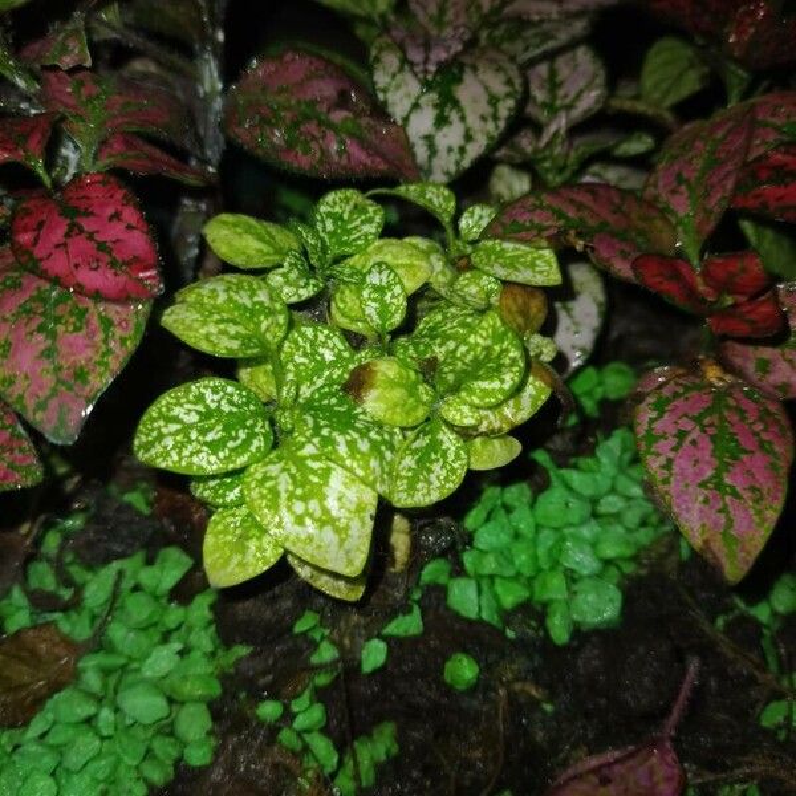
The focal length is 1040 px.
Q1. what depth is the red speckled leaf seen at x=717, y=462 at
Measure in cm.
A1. Approximately 25.6 cm.

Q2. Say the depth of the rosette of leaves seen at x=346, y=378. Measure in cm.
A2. Approximately 26.8 cm.

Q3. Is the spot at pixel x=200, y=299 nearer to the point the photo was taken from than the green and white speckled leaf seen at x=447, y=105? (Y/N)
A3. Y.

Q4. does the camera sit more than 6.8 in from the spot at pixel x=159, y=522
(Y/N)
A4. Y.

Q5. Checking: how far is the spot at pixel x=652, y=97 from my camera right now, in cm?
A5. Approximately 36.1 cm.

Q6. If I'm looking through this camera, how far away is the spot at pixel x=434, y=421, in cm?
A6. Approximately 26.6 cm.

